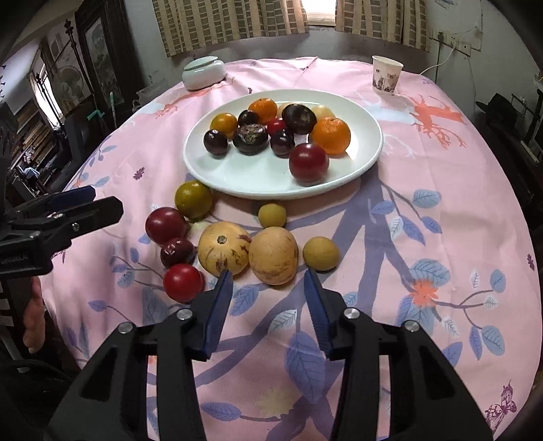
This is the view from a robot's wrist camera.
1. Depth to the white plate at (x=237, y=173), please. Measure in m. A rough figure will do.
0.24 m.
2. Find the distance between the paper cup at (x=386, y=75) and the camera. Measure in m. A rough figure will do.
0.31 m.
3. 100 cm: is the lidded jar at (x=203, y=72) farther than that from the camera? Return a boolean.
False
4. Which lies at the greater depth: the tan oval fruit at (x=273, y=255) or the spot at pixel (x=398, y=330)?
The tan oval fruit at (x=273, y=255).
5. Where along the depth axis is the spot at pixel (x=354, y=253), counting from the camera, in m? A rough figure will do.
0.17 m.
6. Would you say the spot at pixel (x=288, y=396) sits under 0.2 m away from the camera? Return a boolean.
True
